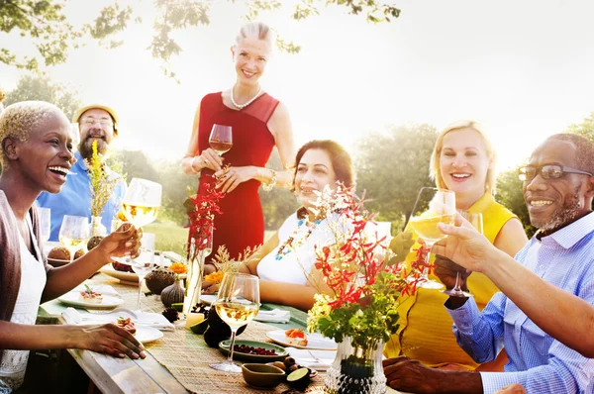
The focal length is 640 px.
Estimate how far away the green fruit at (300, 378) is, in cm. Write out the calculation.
Opposite edges: (286, 378), (311, 378)
Real span ≈ 7.6 cm
Apparent span = 311 - 286 = 25 px
Depth = focal length · real span / apparent span = 640 · 7.6 / 25 = 194.6 cm
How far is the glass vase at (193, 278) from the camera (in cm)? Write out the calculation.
Opposite edges: (193, 240), (186, 316)
Real span ≈ 35.5 cm
Apparent span = √((193 - 186)² + (316 - 240)²) = 76 px
Depth = focal length · real span / apparent span = 640 · 35.5 / 76 = 298.9 cm
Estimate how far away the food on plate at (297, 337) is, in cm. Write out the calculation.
Opposite edges: (285, 338), (307, 338)
Real span ≈ 8.4 cm
Apparent span = 307 - 285 = 22 px
Depth = focal length · real span / apparent span = 640 · 8.4 / 22 = 244.4 cm
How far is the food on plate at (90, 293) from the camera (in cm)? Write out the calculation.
Opposite edges: (81, 290), (101, 303)
Real span ≈ 10.9 cm
Apparent span = √((101 - 81)² + (303 - 290)²) = 24 px
Depth = focal length · real span / apparent span = 640 · 10.9 / 24 = 290.7 cm
